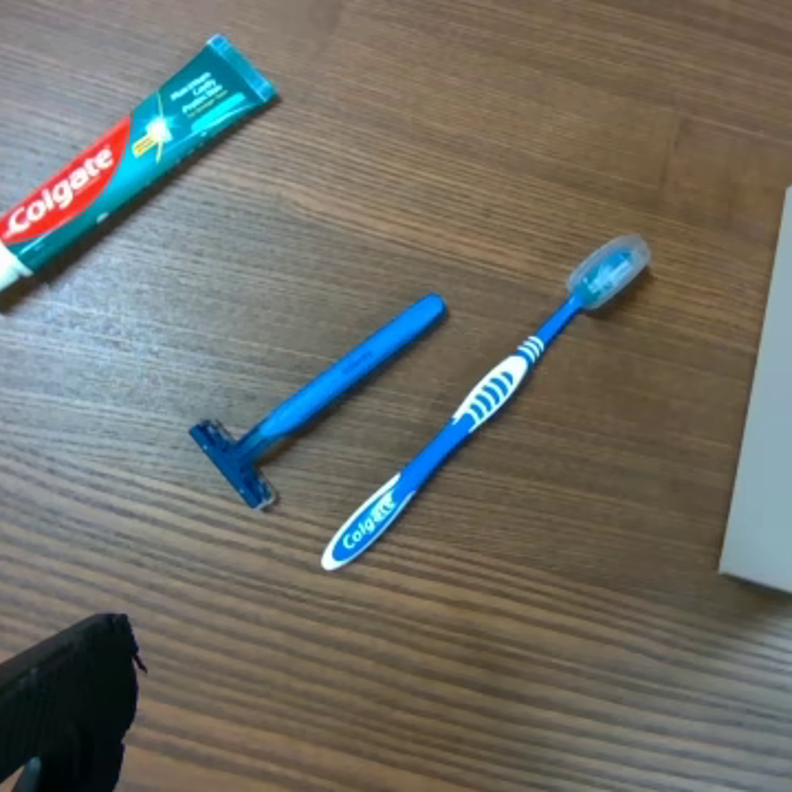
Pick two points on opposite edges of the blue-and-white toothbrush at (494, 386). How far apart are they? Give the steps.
True span ≈ 18.8 cm
Edges: (322, 561), (640, 238)
Span in pixels = √((640 - 322)² + (561 - 238)²) = 453 px
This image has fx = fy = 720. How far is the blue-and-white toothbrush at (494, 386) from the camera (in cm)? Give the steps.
Depth = focal length · true span / span in pixels = 720 · 18.8 / 453 = 29.9 cm
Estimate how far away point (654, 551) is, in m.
0.31
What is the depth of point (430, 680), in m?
0.29
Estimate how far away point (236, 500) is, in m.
0.29
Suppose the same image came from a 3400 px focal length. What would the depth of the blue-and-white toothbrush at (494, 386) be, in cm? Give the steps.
Depth = focal length · true span / span in pixels = 3400 · 18.8 / 453 = 141.1 cm
